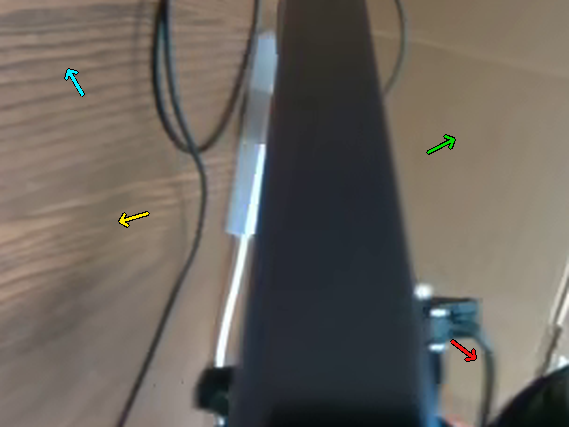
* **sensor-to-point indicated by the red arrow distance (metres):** 0.97
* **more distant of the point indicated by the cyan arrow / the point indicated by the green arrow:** point indicated by the green arrow
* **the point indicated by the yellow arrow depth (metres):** 0.42
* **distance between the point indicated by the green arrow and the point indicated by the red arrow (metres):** 0.36
